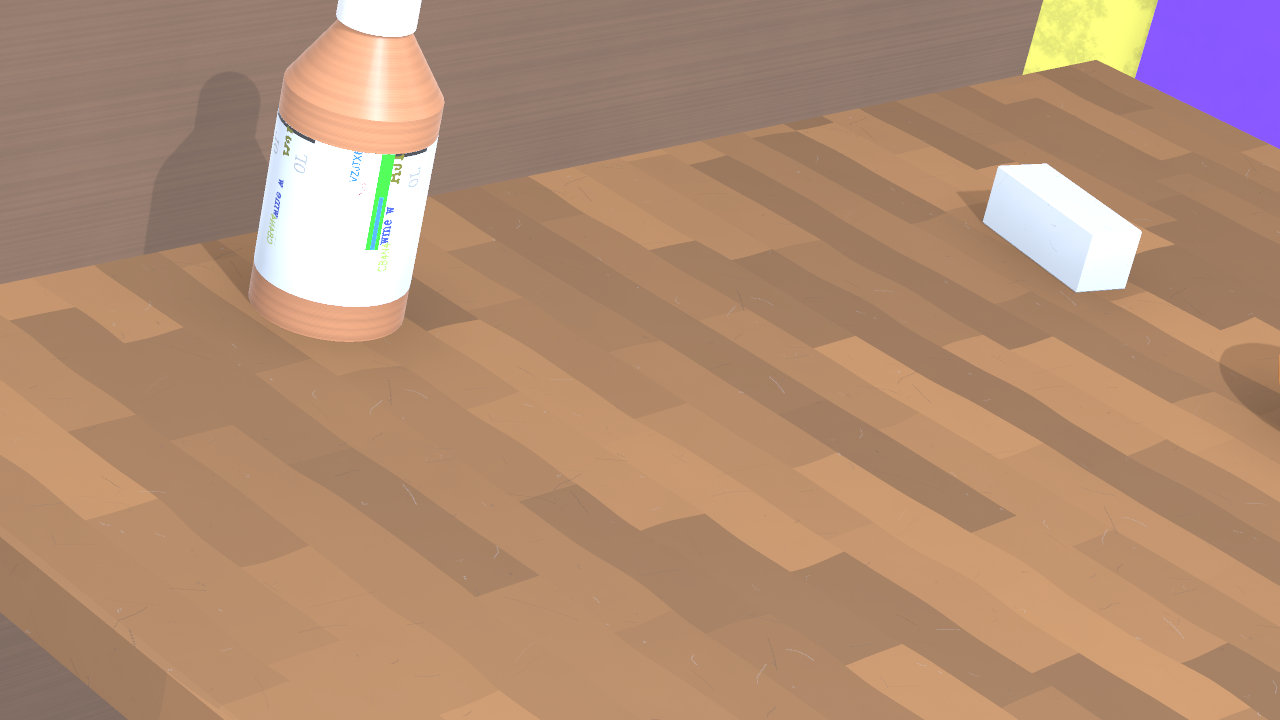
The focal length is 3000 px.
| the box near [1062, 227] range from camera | 4 feet. |
